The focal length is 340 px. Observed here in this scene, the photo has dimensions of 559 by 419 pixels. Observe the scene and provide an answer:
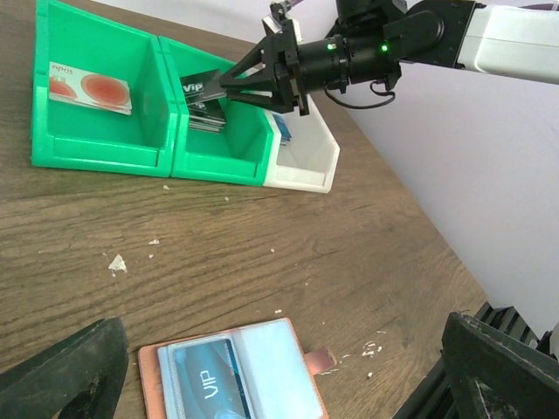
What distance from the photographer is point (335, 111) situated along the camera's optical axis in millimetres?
784

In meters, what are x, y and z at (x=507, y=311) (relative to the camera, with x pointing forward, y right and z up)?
(0.664, 0.439, -0.194)

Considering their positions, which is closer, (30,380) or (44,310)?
(30,380)

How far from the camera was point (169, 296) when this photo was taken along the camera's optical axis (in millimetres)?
314

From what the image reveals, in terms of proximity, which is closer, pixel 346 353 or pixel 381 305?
pixel 346 353

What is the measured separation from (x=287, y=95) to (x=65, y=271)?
29.3 cm

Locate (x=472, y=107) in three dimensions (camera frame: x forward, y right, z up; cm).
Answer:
(68.1, 38.2, 21.0)

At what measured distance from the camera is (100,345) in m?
0.08

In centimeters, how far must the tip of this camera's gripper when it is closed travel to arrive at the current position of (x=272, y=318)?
27.8

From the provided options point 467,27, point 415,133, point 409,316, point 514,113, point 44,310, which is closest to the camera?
point 44,310

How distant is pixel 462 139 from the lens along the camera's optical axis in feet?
2.30

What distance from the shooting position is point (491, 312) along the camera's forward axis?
2.121 ft

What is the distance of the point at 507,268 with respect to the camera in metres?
0.68

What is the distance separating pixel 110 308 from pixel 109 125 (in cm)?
21.9

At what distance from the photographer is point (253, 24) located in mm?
732

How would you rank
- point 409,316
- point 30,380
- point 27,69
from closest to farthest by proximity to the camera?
point 30,380 < point 27,69 < point 409,316

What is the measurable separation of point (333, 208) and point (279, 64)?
243 millimetres

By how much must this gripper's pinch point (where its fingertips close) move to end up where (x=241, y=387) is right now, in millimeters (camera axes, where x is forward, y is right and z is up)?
(194, -36, -114)

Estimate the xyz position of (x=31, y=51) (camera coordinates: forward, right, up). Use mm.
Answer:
(397, -295, 189)

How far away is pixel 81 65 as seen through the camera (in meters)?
0.40

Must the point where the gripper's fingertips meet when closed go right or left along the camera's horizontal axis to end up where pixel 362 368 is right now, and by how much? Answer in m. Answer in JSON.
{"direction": "right", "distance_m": 0.090}

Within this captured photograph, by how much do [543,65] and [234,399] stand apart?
0.39 metres

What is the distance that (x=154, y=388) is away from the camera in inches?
10.15

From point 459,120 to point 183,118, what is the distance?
59.1 centimetres

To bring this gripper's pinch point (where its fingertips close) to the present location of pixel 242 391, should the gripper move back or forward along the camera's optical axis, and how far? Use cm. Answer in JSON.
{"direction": "forward", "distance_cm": 19.2}

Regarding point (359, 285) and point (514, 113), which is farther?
point (514, 113)

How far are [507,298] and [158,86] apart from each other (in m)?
0.74
